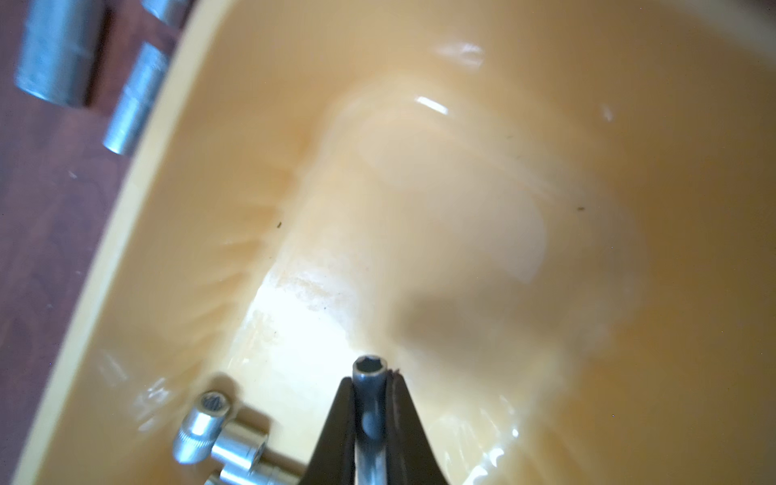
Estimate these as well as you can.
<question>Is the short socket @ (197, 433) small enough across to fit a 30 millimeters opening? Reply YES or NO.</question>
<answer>YES</answer>
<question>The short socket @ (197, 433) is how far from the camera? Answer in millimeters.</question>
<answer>125 millimeters</answer>
